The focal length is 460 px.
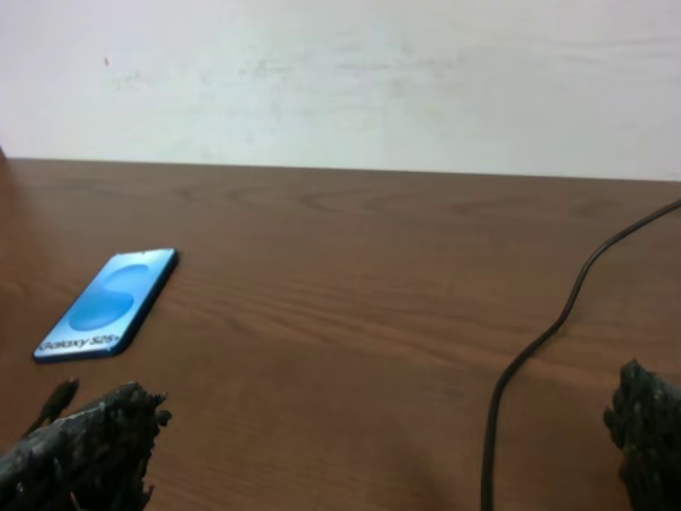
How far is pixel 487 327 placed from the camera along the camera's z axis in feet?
1.15

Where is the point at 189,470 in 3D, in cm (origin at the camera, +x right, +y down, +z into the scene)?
(-9.0, 12.9, 28.2)

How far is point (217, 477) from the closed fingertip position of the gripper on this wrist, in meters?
0.22

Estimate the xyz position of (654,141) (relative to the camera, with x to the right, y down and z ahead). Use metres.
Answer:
(0.359, -0.130, 0.499)

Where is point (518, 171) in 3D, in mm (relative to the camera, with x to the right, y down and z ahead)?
(229, -108, 575)

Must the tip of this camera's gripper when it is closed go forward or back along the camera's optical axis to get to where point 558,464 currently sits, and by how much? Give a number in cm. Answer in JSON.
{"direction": "forward", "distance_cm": 15.4}

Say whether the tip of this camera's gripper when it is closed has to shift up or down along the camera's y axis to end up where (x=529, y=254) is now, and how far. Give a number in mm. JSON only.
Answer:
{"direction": "up", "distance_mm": 35}

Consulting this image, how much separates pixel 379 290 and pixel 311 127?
333 millimetres

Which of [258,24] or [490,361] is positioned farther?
[258,24]

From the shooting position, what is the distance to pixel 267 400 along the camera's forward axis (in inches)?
12.60

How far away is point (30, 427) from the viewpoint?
0.33 m

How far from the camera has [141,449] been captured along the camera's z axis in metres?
0.09

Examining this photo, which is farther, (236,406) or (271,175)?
(271,175)

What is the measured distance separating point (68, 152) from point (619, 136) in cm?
89.7

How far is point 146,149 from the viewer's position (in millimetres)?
794

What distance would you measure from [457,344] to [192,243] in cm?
33.1

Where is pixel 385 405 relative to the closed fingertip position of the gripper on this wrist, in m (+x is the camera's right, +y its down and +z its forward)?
(0.024, 0.064, 0.207)

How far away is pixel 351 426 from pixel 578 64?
454 mm

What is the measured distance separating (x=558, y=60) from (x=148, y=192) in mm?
571

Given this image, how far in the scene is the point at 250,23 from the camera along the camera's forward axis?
1.995ft

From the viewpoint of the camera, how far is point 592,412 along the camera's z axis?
0.27 m

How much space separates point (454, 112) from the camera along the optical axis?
1.863 feet

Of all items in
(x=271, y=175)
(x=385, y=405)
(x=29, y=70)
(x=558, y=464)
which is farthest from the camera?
(x=29, y=70)

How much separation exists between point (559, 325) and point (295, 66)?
46.9 cm

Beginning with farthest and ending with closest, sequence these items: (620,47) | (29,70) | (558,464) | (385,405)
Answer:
(29,70) > (620,47) > (385,405) > (558,464)

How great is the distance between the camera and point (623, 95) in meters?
0.49
